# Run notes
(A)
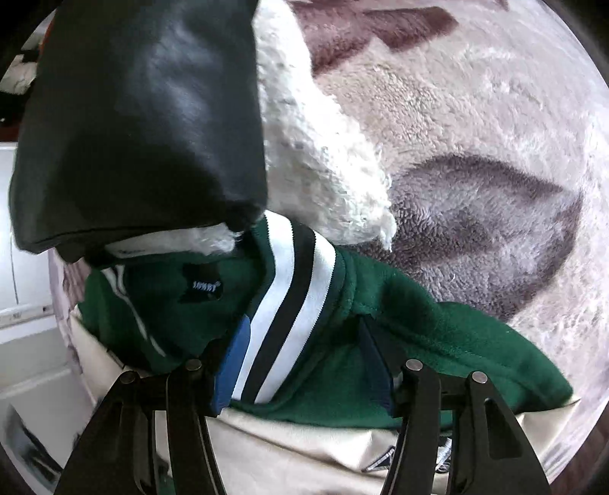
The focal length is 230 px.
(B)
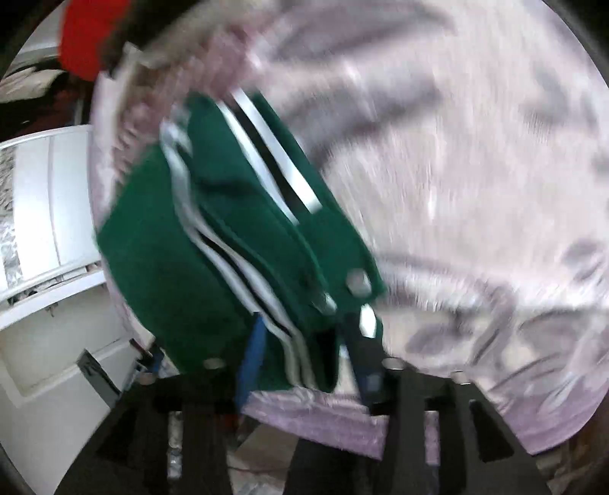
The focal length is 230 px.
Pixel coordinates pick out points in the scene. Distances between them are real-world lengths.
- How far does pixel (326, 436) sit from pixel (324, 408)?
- 10.3 cm.
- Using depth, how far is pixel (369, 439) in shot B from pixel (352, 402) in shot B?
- 11.5 cm.
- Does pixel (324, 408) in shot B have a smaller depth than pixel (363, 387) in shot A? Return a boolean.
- False
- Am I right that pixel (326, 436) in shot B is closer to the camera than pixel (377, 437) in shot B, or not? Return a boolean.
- False
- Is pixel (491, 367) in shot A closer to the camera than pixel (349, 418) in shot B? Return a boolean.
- True
